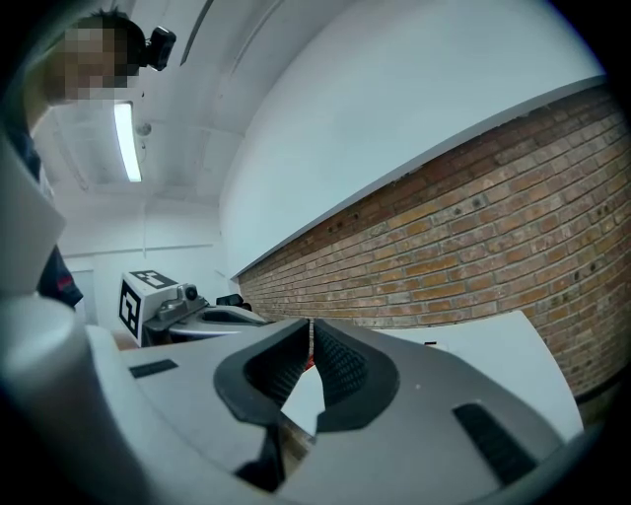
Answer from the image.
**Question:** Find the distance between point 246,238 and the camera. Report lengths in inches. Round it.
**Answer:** 63

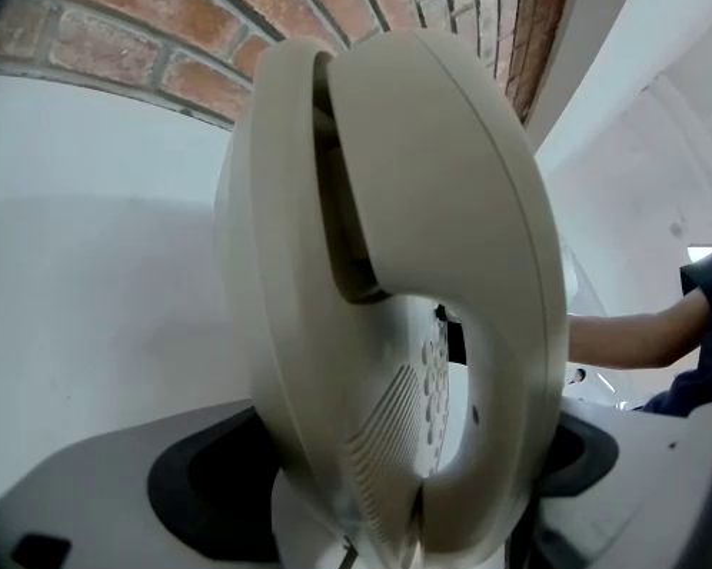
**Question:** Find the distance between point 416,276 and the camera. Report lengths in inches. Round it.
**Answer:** 2

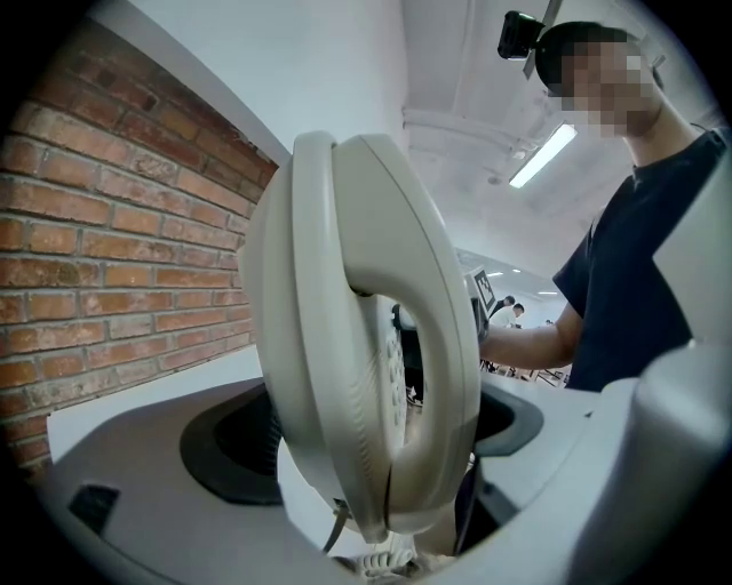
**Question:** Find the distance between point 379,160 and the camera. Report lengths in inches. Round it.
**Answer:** 2

